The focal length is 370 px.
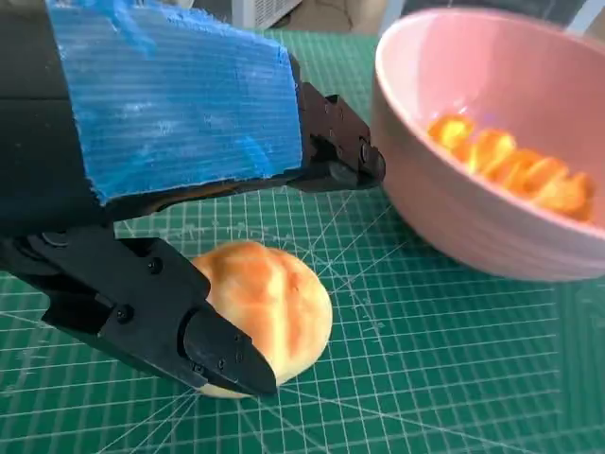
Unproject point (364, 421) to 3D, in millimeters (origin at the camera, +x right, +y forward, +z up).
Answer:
(30, 174, -91)

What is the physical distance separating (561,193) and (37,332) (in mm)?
292

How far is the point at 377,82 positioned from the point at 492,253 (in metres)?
0.097

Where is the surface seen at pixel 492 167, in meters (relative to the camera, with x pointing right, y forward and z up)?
(0.121, 0.233, 0.039)

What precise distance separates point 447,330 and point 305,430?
0.318 ft

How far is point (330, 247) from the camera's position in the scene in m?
0.232

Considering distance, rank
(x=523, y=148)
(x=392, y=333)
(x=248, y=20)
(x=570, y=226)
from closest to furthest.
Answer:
1. (x=570, y=226)
2. (x=392, y=333)
3. (x=523, y=148)
4. (x=248, y=20)

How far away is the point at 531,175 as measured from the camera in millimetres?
224

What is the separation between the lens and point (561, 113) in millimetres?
261

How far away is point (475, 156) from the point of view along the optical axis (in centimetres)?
23.7

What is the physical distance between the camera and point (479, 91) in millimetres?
279

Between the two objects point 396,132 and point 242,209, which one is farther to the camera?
point 242,209

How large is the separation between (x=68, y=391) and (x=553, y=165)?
28.9cm

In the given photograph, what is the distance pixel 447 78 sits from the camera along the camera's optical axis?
27.1 cm

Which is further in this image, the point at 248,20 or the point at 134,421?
the point at 248,20

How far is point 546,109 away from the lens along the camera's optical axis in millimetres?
266

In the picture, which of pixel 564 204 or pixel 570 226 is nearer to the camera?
pixel 570 226

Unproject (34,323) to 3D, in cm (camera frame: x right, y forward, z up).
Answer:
(-13.1, 18.0, -4.6)

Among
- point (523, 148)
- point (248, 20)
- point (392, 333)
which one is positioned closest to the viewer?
point (392, 333)

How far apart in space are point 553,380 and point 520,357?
0.019 m

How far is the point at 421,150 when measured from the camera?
15.7cm

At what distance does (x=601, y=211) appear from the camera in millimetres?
225

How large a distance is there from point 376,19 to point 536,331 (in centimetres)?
205.5
